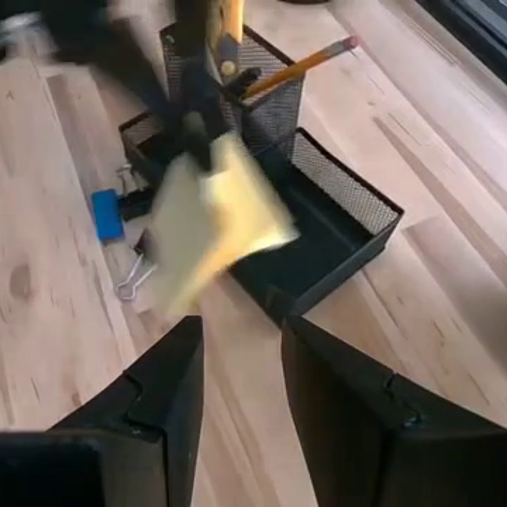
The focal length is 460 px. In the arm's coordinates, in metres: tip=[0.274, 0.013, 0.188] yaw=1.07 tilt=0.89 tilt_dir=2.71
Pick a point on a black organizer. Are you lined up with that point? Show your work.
Black organizer: at (311, 211)
Where the gripper would land if lowered straight down: (249, 449)
Error right in the picture ~ 0.058 m
Error up in the picture ~ 0.174 m
Picture right, in the arm's axes = (cos(yaw), sin(yaw)) = (cos(1.07), sin(1.07)) = (0.480, 0.877)
Picture up, in the arm's axes = (-sin(yaw), cos(yaw)) = (-0.877, 0.480)
Move = error right * picture right + error up * picture up = 0.058 * (0.480, 0.877) + 0.174 * (-0.877, 0.480) = (-0.125, 0.134) m
Goal = tip + move = (0.274, 0.013) + (-0.125, 0.134) = (0.149, 0.147) m
Length of the move = sqrt((-0.125)**2 + 0.134**2) = 0.183 m
Lined up (within 0.02 m)? 0.183 >= 0.02, so no
